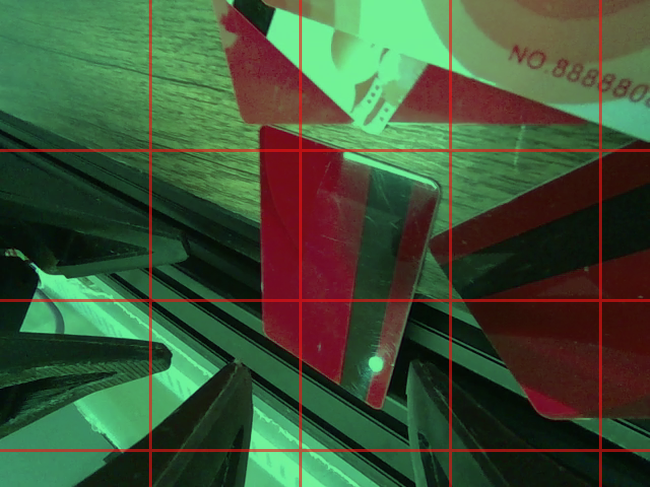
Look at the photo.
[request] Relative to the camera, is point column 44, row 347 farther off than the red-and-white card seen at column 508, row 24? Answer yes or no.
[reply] yes
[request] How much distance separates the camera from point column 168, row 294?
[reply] 202 mm
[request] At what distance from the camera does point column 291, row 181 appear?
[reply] 112 mm
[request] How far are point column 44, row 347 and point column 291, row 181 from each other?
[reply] 89 mm
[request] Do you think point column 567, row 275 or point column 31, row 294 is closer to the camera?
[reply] point column 567, row 275
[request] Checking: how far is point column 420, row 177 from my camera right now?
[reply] 87 mm
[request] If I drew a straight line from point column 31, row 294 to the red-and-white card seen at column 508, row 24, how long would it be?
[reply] 207 mm
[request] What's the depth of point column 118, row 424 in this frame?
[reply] 487 mm
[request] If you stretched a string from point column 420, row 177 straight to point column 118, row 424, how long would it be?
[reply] 541 mm
